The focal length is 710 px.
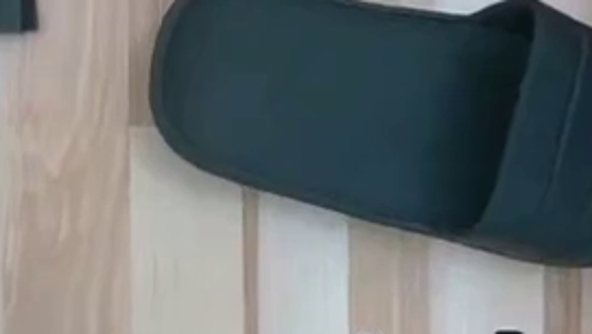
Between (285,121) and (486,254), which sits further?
(486,254)

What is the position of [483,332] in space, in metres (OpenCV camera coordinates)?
(0.084, 0.074, 0.303)

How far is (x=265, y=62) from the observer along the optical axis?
0.269 m

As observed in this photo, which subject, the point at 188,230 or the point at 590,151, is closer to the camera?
the point at 590,151

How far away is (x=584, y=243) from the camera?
0.875 ft

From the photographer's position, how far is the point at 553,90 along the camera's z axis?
24.7cm

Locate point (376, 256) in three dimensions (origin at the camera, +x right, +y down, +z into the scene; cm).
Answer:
(3.5, 3.8, 29.9)

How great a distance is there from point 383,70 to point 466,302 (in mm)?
108

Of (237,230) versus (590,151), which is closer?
(590,151)

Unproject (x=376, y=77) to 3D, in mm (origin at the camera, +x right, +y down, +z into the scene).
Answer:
(32, -34, 275)

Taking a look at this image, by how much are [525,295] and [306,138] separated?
125 mm

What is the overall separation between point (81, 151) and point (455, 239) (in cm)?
15.0

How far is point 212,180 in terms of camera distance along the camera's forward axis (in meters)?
0.292

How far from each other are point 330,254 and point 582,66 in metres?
0.124

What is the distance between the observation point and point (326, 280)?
0.970ft

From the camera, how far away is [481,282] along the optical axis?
12.00 inches

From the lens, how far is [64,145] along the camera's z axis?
28.6 centimetres

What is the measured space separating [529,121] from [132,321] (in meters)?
0.171

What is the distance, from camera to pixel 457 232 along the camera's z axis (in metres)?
0.265

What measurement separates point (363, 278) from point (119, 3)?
14.7cm

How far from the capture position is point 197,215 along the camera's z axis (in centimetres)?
29.0
